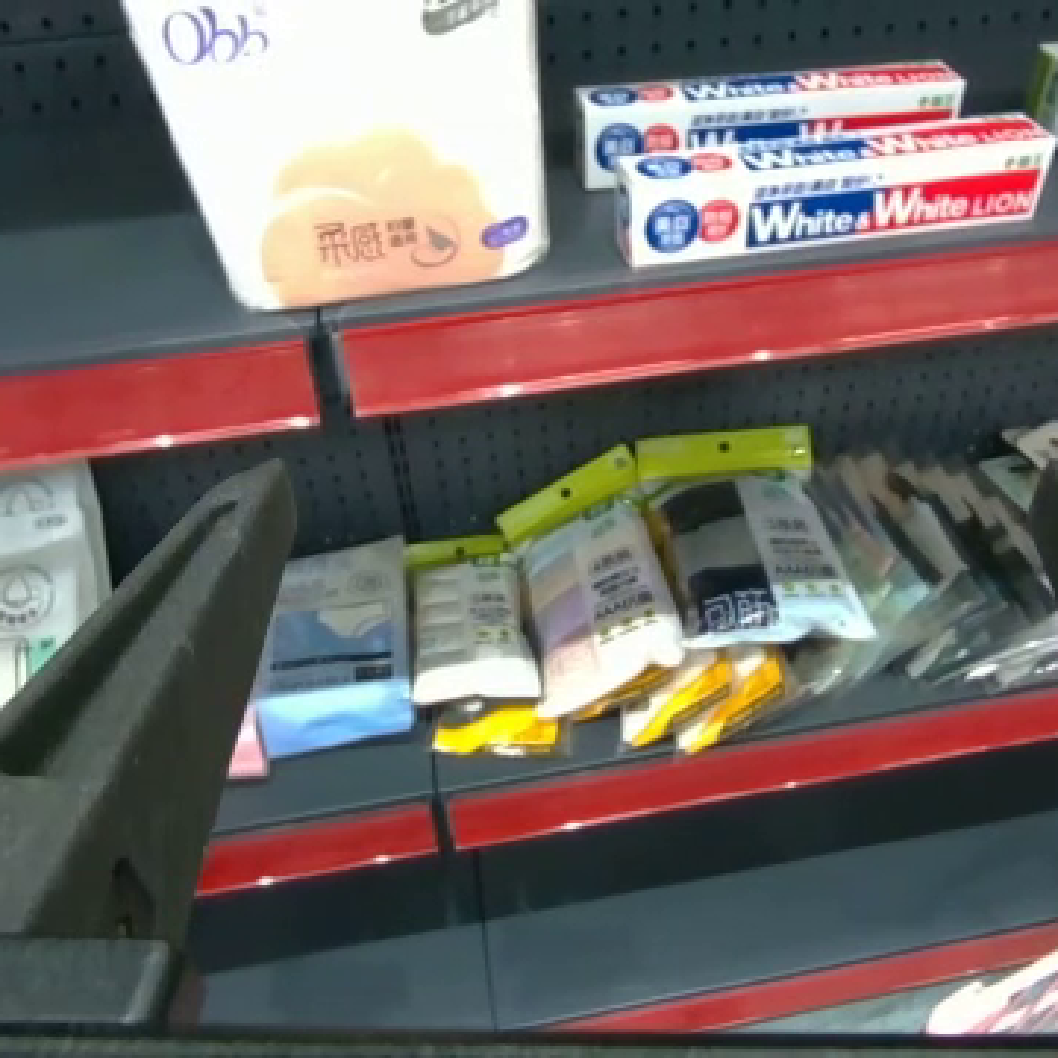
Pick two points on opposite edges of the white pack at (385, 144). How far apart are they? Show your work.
Physical size ≈ 15.4 cm
Endpoints: (179, 155), (540, 137)
Size in pixels = √((540 - 179)² + (155 - 137)²) = 361 px
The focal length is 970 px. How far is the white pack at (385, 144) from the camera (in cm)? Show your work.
Depth = focal length · physical size / size in pixels = 970 · 15.4 / 361 = 41.4 cm
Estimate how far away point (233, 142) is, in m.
0.40
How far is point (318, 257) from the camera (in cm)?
43.9
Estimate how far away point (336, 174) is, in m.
0.41
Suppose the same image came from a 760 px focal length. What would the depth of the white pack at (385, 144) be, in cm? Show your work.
Depth = focal length · physical size / size in pixels = 760 · 15.4 / 361 = 32.4 cm
